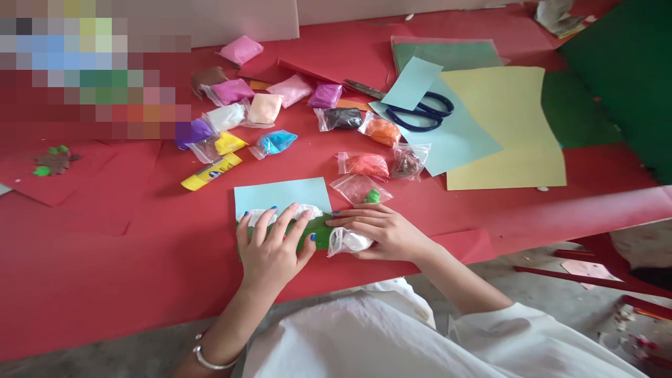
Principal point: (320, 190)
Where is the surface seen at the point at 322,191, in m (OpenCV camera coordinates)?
(0.004, 0.002, 0.275)

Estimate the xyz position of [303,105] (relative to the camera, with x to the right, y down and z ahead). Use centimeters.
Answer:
(-3.0, -20.2, 30.2)

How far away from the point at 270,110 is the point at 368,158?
7.69 inches

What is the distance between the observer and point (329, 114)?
0.277m

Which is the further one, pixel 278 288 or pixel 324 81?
pixel 324 81

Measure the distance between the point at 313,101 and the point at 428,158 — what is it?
0.229 m

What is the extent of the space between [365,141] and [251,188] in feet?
0.719

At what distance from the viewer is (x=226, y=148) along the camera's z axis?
0.275 meters

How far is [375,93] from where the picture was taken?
1.003ft

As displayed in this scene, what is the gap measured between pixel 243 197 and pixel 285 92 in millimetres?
244

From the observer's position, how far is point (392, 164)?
0.940 ft

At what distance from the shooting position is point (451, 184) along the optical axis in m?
0.280

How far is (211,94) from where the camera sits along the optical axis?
28.3cm

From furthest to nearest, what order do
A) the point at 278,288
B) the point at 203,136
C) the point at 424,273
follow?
the point at 203,136
the point at 424,273
the point at 278,288

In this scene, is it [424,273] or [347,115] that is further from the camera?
[347,115]

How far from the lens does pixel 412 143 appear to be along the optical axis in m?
0.281

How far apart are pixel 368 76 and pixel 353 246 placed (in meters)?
0.391

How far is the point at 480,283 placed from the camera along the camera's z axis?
22.2 cm

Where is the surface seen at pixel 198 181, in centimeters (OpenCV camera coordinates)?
(-18.8, -2.0, 26.1)

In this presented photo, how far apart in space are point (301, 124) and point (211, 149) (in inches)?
6.27

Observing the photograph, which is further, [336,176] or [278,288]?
[336,176]

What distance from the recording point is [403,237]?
8.35 inches

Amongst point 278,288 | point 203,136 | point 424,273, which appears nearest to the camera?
point 278,288
